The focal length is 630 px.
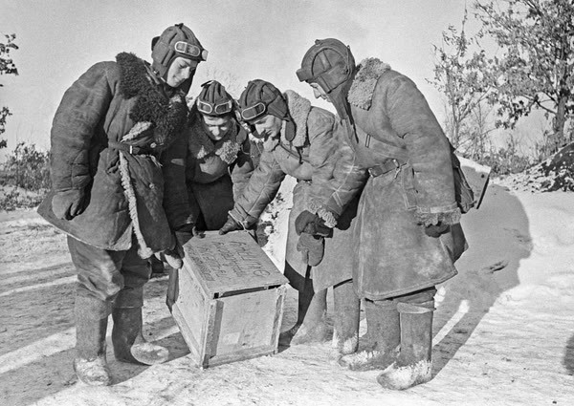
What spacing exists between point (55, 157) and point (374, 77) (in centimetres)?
172

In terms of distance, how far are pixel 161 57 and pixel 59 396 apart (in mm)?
1962

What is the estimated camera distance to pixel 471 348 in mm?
4367

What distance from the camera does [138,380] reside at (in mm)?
3713

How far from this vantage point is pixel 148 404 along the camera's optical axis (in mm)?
3400

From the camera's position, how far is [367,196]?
369 centimetres

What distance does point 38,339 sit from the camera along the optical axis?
4.43 metres

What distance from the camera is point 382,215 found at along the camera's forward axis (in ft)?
11.6

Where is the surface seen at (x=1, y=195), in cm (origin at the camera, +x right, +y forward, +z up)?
(-542, 1205, 15)

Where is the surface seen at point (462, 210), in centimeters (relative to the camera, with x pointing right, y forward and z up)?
(93, 336, -4)

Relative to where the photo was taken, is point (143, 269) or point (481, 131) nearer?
point (143, 269)

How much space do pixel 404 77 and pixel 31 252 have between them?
5.76m

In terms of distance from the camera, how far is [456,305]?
18.1 feet

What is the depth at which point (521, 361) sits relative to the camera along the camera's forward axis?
160 inches

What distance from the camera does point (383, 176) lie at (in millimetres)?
3570

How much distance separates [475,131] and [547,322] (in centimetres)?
727

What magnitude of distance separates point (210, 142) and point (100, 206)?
1022 mm

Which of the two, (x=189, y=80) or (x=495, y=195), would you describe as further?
(x=495, y=195)

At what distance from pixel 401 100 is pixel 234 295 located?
58.4 inches

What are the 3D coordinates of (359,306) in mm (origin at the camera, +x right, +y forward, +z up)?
(481, 4223, -688)

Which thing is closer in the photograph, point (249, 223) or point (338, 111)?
point (338, 111)

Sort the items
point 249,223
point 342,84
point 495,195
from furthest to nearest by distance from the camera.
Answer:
point 495,195
point 249,223
point 342,84

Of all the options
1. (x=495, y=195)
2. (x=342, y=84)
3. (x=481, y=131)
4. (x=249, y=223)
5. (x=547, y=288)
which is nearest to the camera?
(x=342, y=84)
